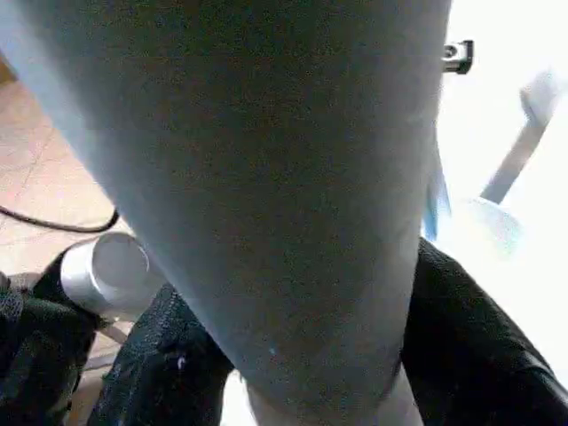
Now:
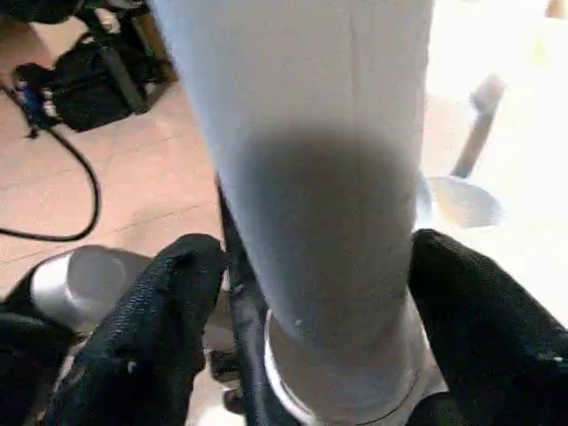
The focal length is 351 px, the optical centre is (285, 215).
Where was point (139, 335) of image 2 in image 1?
on the gripper
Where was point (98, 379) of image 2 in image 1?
on the gripper
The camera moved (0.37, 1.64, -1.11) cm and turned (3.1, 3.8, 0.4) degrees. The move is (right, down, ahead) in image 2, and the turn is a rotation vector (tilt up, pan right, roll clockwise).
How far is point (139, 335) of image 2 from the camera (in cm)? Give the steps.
In image 1: it moves with the camera, so can't triangulate
Depth by eye ~ 6.2 cm
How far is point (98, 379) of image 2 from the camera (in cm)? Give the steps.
In image 1: it moves with the camera, so can't triangulate
Depth by eye ~ 5.5 cm
